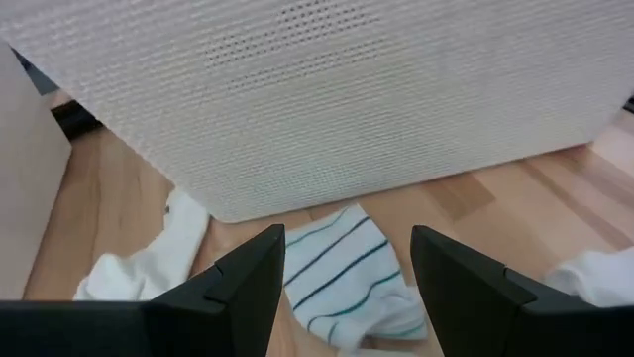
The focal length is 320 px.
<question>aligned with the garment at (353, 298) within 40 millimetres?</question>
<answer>No</answer>
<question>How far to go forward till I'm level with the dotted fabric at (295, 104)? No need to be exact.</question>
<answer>0.09 metres</answer>
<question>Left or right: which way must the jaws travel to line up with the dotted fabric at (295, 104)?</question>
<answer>Left</answer>
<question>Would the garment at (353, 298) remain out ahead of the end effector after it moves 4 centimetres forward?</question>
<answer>Yes</answer>
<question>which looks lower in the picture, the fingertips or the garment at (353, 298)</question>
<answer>The garment at (353, 298)</answer>
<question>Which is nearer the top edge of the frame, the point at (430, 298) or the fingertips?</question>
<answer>The fingertips</answer>
